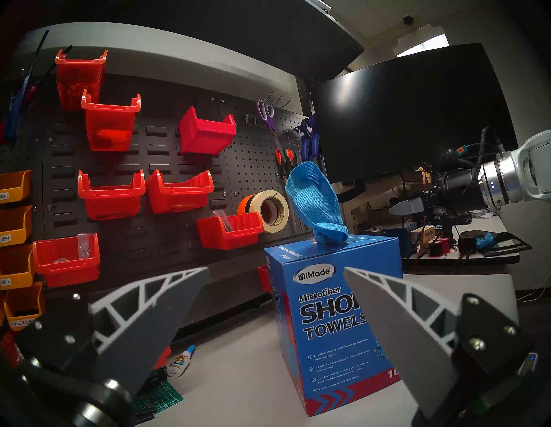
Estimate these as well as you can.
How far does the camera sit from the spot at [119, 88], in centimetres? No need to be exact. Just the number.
45
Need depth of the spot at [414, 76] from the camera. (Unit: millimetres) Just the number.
545
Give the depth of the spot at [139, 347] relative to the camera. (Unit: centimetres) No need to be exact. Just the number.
6
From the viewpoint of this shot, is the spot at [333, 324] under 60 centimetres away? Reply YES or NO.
YES
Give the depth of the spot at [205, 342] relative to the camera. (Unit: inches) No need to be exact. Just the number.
21
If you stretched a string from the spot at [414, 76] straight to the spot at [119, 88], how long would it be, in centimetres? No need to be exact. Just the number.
83
